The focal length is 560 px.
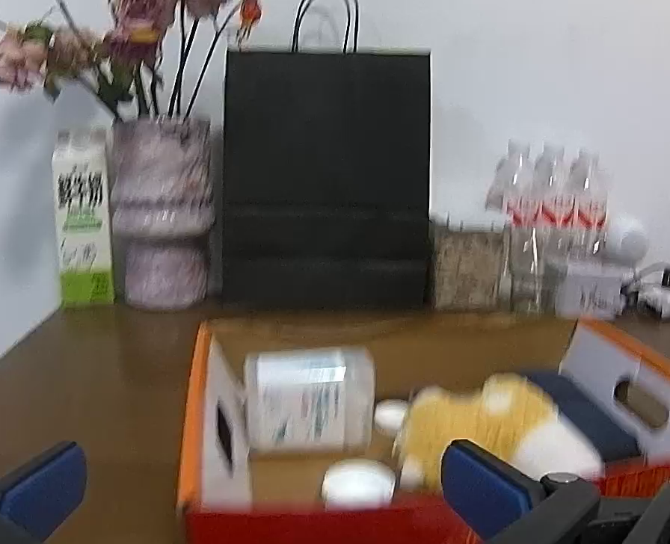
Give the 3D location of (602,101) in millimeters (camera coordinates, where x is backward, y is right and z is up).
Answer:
(-794, 432, 274)

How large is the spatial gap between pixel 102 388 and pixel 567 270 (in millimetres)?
593

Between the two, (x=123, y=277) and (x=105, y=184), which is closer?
(x=105, y=184)

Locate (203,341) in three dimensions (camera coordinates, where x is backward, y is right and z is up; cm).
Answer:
(-38.1, -9.2, -4.8)

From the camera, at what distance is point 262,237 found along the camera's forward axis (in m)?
0.684

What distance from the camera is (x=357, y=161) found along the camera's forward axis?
676mm

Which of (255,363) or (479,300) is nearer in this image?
(255,363)

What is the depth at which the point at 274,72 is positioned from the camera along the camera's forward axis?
651mm

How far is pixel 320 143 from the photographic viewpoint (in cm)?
67.0

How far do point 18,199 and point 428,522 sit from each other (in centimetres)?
77.5

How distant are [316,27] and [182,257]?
0.373 m

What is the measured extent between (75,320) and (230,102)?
1.086ft

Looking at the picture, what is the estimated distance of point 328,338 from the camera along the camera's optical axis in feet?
1.424

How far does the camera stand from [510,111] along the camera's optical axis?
2.583ft

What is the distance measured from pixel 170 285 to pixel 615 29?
0.795m

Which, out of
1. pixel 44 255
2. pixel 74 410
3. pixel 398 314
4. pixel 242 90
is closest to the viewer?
pixel 74 410

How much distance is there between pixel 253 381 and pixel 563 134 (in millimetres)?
671

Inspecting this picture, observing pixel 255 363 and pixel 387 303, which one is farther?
pixel 387 303

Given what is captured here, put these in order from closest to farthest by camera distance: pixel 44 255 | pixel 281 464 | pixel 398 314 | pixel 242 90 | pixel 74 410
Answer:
pixel 281 464 → pixel 74 410 → pixel 242 90 → pixel 398 314 → pixel 44 255

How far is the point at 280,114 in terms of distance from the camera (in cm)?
66.0

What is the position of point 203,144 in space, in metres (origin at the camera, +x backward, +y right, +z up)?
(-0.675, -0.162, 0.161)

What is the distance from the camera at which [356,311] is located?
70.5 centimetres

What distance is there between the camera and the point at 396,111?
2.181ft
